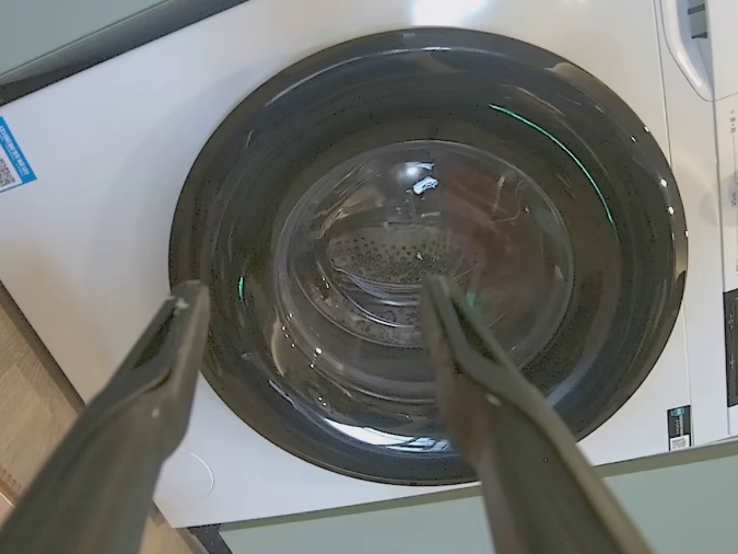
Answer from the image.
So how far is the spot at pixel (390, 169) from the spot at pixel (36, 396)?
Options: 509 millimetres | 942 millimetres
509 millimetres

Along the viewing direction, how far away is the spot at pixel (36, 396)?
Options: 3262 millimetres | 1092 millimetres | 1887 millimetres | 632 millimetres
632 millimetres

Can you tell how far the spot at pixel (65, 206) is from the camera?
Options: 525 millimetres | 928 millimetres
525 millimetres

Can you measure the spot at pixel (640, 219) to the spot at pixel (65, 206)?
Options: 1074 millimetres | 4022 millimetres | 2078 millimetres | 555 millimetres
555 millimetres

